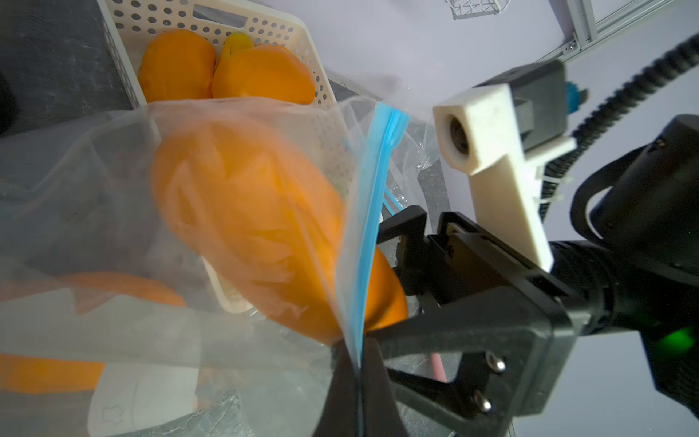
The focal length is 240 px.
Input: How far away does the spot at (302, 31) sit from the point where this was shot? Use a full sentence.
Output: Along the camera's viewing axis, the spot at (302, 31) is 0.385 metres out.
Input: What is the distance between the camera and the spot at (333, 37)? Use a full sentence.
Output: Looking through the camera, the spot at (333, 37) is about 0.490 metres away.
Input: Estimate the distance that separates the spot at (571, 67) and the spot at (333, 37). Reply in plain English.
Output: Straight-line distance, the spot at (571, 67) to the spot at (333, 37): 0.600 metres.
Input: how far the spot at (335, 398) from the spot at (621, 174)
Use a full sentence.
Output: A string stretched from the spot at (335, 398) to the spot at (621, 174) would measure 0.151 metres.
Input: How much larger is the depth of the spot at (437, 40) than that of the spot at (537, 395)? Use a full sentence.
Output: Relative to the camera, the spot at (437, 40) is deeper than the spot at (537, 395) by 0.441 metres.
